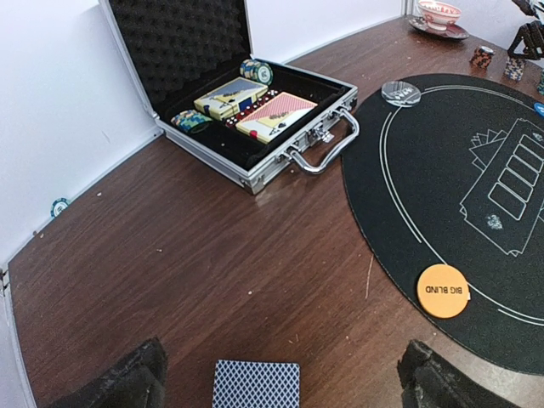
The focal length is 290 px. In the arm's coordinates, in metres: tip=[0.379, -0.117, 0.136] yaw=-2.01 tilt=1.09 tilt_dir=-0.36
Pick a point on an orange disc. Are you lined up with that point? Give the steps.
Orange disc: at (443, 286)
Going straight down, the gripper lands at: (305, 382)
Gap right in the picture ≈ 0.121 m
Gap up in the picture ≈ 0.065 m
Picture right, in the arm's axes = (cos(yaw), sin(yaw)) = (cos(-2.01), sin(-2.01)) = (-0.425, -0.905)
Picture up, in the arm's axes = (-sin(yaw), cos(yaw)) = (0.905, -0.425)
Move = gap right · picture right + gap up · picture up = 0.121 · (-0.425, -0.905) + 0.065 · (0.905, -0.425) = (0.007, -0.137) m
Target = tip + move = (0.379, -0.117) + (0.007, -0.137) = (0.386, -0.254) m
Distance to move = √(0.007² + (-0.137)²) = 0.137 m
Lined up (within 0.02 m)? 0.137 ≥ 0.02, so no
